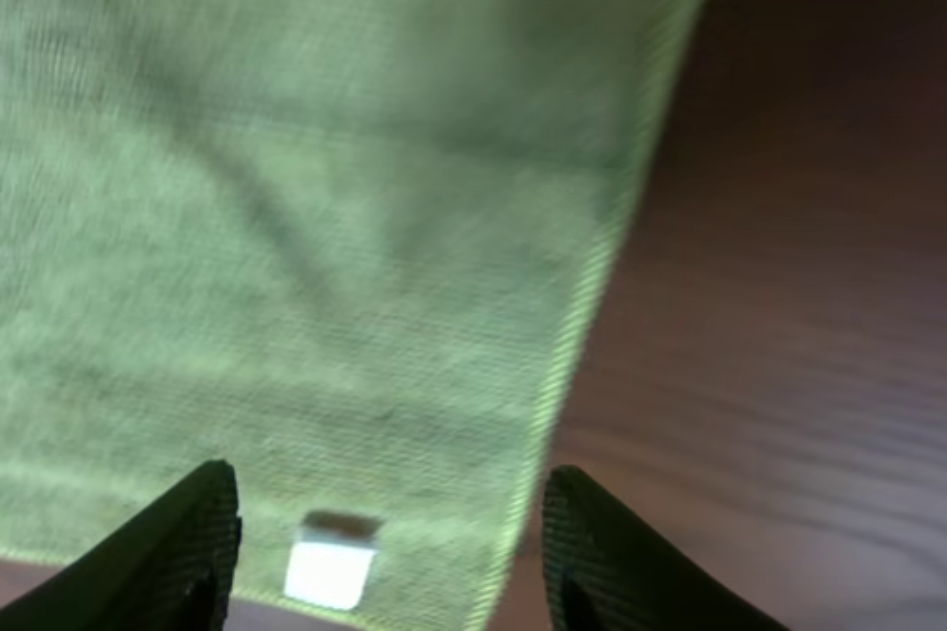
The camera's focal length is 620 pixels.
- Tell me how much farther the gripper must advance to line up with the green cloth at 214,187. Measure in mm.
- 56 millimetres
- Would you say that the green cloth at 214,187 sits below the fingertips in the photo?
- no
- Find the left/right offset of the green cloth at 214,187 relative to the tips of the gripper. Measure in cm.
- 3.7 centimetres to the left
